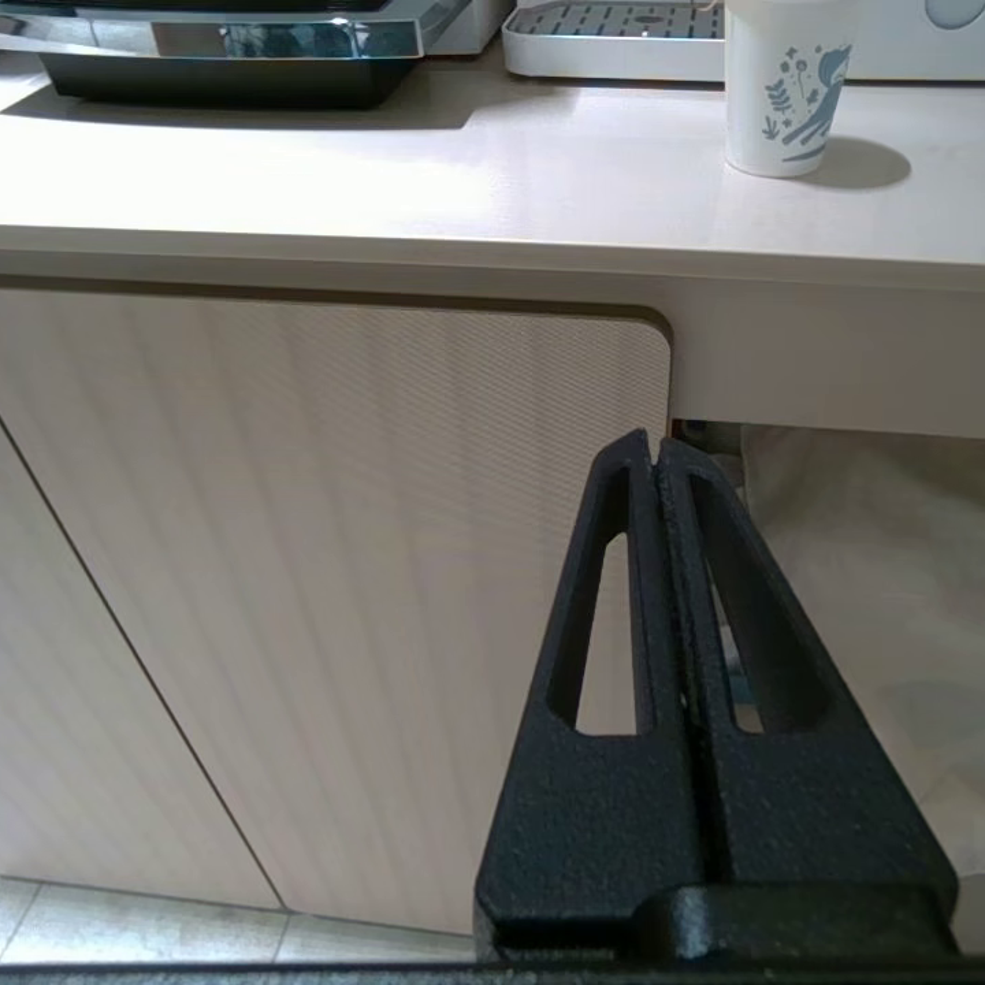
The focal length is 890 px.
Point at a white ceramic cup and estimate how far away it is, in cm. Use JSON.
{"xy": [779, 148], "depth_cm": 46.7}
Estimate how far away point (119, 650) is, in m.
0.708
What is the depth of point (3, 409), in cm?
54.3
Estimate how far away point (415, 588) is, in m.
0.606
